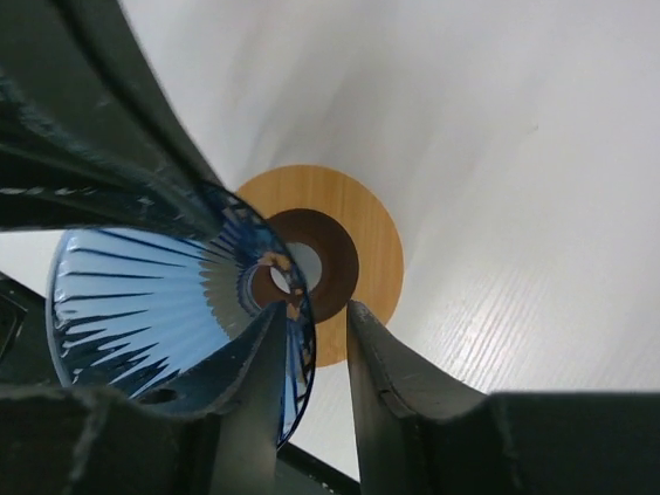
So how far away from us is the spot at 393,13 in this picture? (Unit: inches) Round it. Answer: 14 in
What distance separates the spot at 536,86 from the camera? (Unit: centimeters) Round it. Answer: 35 cm
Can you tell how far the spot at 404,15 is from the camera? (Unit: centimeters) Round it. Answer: 36 cm
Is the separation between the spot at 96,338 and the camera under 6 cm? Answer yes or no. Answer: No
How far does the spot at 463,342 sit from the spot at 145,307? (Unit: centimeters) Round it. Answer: 27 cm
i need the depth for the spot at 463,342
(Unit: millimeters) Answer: 359 mm
